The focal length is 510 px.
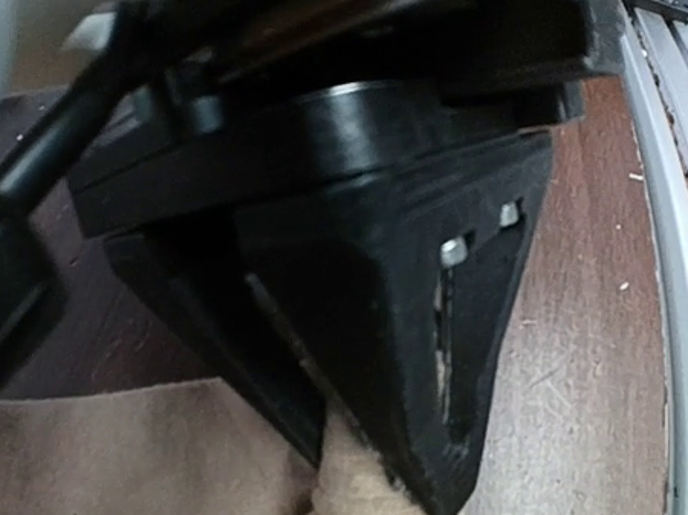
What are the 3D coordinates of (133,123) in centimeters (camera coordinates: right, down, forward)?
(-3.1, -2.0, 7.0)

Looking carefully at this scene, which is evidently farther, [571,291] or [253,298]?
[571,291]

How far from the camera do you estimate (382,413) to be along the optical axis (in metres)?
0.070

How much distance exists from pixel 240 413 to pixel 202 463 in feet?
0.056

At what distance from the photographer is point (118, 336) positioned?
0.146 m

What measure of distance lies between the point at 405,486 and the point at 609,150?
0.172 metres

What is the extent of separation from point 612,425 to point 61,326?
17.1 cm

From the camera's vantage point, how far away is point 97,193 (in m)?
0.081

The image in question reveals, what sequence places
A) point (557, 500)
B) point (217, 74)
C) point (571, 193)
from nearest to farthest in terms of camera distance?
1. point (217, 74)
2. point (557, 500)
3. point (571, 193)

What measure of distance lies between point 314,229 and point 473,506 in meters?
0.097

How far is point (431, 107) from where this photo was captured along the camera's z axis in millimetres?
55

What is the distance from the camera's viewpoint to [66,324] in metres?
0.149

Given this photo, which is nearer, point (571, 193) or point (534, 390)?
point (534, 390)

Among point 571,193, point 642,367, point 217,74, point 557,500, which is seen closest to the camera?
point 217,74

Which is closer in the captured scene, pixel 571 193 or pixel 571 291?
pixel 571 291

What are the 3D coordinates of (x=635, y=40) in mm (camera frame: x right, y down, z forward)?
(169, -130, 251)

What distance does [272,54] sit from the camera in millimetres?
53

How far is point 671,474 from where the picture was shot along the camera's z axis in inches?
4.67

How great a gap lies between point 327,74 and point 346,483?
69mm

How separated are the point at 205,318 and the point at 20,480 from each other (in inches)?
3.70

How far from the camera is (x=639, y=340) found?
5.64 inches

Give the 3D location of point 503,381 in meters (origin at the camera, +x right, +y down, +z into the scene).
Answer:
(0.045, 0.034, 0.137)

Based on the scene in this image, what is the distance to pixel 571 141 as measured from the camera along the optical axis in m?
0.196
